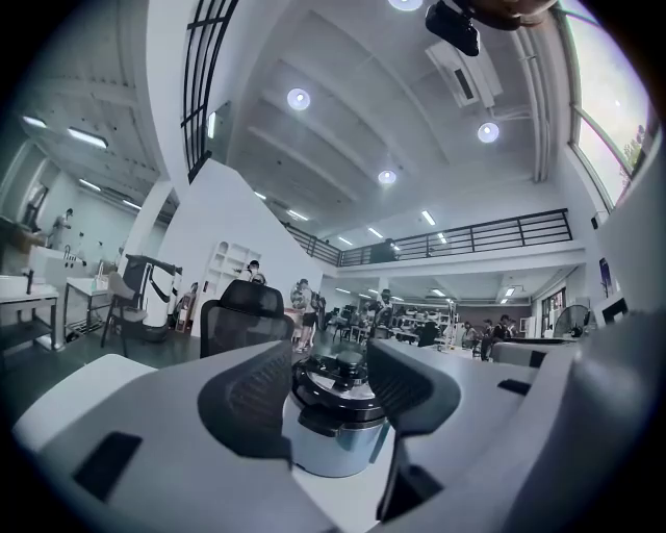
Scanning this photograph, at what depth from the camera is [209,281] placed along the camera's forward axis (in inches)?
109.01

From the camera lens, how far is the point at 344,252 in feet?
22.29

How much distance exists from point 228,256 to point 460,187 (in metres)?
7.34

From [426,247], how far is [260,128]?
6.60m

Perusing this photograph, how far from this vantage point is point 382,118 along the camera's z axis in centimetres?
340.0

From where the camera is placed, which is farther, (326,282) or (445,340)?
(326,282)

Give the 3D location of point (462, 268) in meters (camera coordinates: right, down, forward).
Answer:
(3.293, 0.188, 3.246)

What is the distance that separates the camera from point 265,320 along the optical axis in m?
0.85

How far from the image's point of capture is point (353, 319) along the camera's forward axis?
19.965ft

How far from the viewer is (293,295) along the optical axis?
3967 mm

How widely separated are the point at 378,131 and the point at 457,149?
243.3 cm

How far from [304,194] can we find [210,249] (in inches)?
183.94

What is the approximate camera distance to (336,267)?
6625mm

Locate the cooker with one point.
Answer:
(338, 423)

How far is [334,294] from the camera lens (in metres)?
6.72

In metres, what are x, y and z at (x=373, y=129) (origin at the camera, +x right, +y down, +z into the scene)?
(1.275, -3.872, 3.789)

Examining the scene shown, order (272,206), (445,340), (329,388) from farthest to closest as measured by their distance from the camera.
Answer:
(272,206), (445,340), (329,388)

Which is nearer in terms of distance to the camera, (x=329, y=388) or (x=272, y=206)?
(x=329, y=388)
